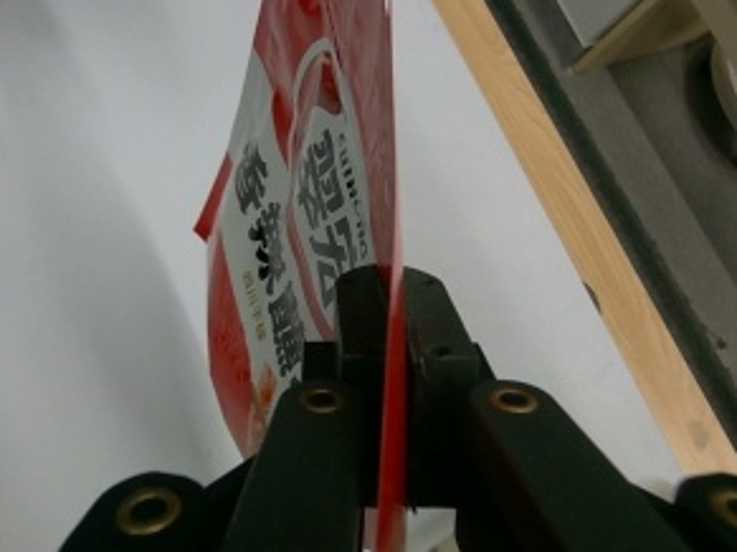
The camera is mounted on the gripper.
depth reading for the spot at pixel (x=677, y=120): 166.9cm
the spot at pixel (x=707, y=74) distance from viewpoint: 180.3cm
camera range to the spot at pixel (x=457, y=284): 42.0cm
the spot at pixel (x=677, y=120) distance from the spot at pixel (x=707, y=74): 28.0cm
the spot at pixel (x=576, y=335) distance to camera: 45.0cm
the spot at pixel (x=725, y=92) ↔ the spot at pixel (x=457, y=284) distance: 164.6cm
